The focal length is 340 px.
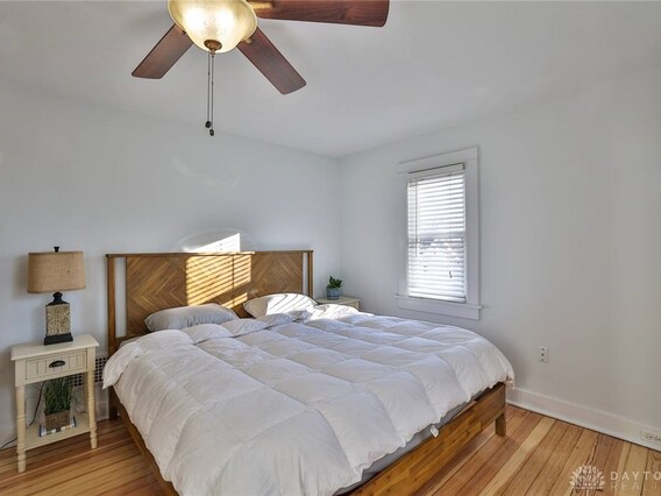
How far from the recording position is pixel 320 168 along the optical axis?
446 cm

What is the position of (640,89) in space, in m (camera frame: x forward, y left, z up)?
(2.43, -2.17, 1.11)

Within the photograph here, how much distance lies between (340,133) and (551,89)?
6.11 feet

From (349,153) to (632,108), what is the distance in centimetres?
275

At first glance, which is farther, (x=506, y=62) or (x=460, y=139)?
(x=460, y=139)

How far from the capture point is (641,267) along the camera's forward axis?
7.93 ft

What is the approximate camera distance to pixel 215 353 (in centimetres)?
224

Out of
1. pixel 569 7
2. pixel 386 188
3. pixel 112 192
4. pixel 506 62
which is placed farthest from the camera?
pixel 386 188

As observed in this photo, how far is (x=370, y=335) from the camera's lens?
2579mm

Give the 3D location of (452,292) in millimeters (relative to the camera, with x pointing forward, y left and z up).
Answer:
(3435, -1207, -447)

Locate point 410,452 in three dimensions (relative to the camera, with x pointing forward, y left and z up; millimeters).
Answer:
(1729, -398, -1025)

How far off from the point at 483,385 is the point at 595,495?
75 cm

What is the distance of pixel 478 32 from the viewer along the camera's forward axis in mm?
1928

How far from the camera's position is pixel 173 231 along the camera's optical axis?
3180 millimetres

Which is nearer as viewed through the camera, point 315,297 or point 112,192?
point 112,192

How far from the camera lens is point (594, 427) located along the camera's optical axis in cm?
258

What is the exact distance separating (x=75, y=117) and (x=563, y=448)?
4328 millimetres

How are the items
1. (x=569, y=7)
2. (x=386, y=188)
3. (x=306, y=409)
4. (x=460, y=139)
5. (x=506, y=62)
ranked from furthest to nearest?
1. (x=386, y=188)
2. (x=460, y=139)
3. (x=506, y=62)
4. (x=569, y=7)
5. (x=306, y=409)

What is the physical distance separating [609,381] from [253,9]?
3.25 meters

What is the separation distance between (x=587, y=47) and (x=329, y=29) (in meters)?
1.58

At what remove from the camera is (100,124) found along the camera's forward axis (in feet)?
9.20

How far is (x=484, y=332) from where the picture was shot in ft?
10.5

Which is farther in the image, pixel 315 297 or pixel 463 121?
pixel 315 297
